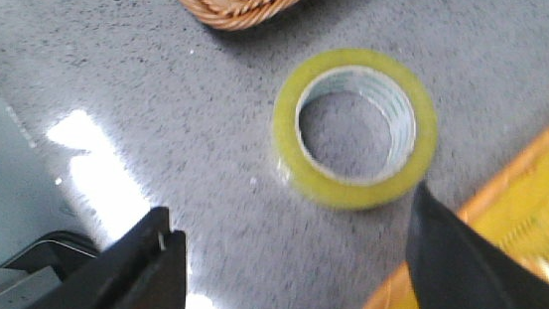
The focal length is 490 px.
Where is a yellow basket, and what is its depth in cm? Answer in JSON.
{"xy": [540, 210], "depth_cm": 35.9}
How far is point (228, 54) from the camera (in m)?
0.38
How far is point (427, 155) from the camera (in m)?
0.33
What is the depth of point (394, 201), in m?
0.36
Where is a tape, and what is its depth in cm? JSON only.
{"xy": [363, 72], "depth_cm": 34.0}
